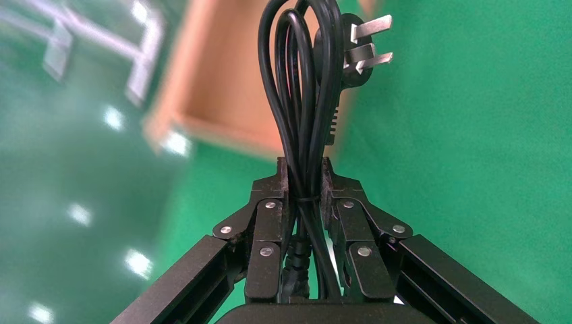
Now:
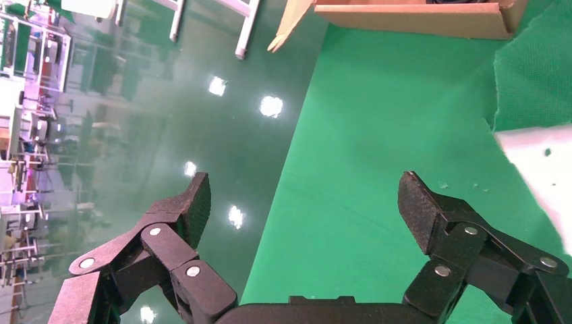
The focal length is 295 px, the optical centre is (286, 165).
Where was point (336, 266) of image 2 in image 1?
out of view
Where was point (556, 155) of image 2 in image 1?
hidden
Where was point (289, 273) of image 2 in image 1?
out of view
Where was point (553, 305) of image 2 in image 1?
on the gripper
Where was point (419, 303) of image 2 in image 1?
on the gripper
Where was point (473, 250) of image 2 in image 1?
on the gripper
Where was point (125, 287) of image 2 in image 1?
on the gripper
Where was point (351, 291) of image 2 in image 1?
out of view
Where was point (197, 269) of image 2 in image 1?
on the gripper
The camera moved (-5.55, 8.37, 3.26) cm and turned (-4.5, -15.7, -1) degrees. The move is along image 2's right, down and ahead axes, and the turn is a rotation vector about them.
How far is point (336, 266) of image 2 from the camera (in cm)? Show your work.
In image 1: out of view, so can't triangulate
Depth: about 34.0 cm
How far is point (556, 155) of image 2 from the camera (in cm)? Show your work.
In image 1: hidden, so can't triangulate
Depth: about 21.2 cm
